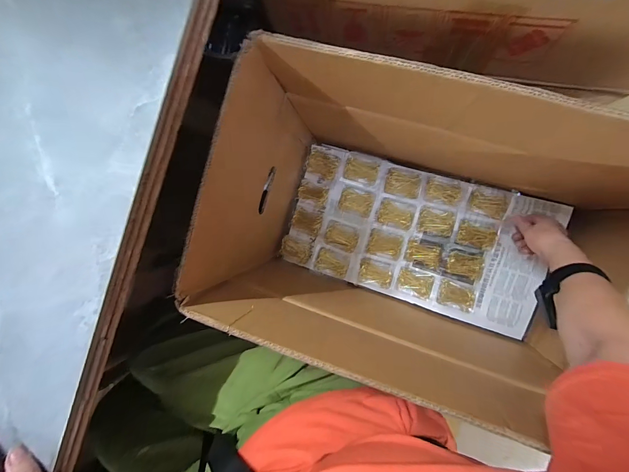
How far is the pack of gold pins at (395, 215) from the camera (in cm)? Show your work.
Edges: (377, 209), (412, 221)
Actual size ≈ 8.2 cm
Size in pixels = √((412 − 377)² + (221 − 209)²) = 37 px
Focal length ≈ 300 px
Distance = focal length × actual size ÷ size in pixels = 300 × 8.2 ÷ 37 = 66.5 cm
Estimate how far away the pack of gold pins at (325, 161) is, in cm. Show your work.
Edges: (322, 146), (322, 182)
Actual size ≈ 8.3 cm
Size in pixels = 182 − 146 = 36 px
Distance = focal length × actual size ÷ size in pixels = 300 × 8.3 ÷ 36 = 69.2 cm
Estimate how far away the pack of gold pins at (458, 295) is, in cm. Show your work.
Edges: (438, 289), (474, 302)
Actual size ≈ 8.2 cm
Size in pixels = √((474 − 438)² + (302 − 289)²) = 38 px
Distance = focal length × actual size ÷ size in pixels = 300 × 8.2 ÷ 38 = 64.7 cm
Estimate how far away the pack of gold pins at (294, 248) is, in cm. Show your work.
Edges: (281, 245), (312, 255)
Actual size ≈ 7.7 cm
Size in pixels = √((312 − 281)² + (255 − 245)²) = 33 px
Distance = focal length × actual size ÷ size in pixels = 300 × 7.7 ÷ 33 = 70.0 cm
